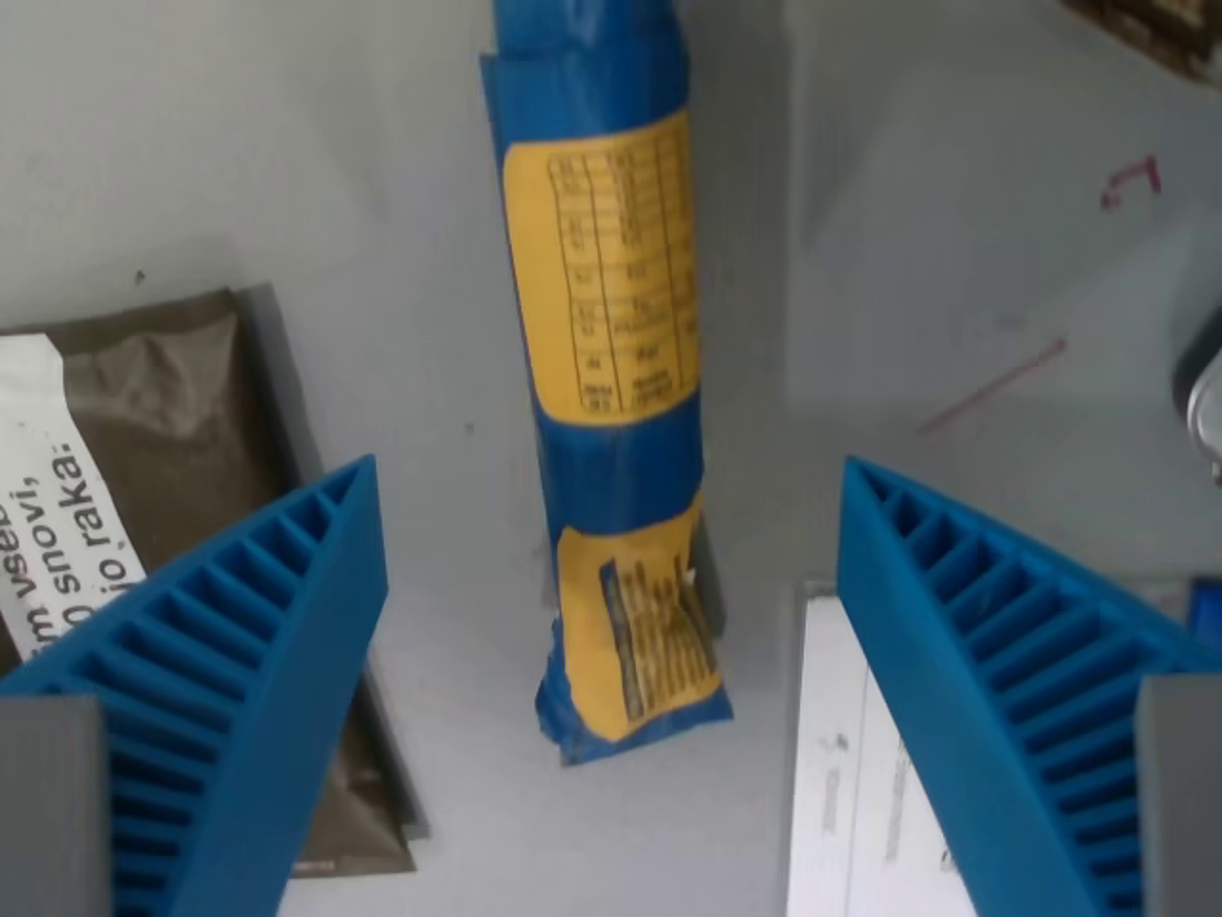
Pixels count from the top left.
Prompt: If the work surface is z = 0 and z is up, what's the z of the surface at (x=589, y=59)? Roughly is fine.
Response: 0.04 m

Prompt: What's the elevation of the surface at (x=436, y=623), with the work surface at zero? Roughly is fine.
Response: 0.00 m

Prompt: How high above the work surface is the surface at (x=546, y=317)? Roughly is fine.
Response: 0.03 m

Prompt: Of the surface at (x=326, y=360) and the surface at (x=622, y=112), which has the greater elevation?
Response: The surface at (x=622, y=112)

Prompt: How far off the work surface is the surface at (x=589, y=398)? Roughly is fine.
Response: 0.03 m

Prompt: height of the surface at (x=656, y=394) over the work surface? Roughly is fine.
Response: 0.03 m

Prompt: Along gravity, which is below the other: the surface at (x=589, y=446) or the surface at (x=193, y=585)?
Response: The surface at (x=589, y=446)

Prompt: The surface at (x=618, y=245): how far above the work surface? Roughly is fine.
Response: 0.03 m

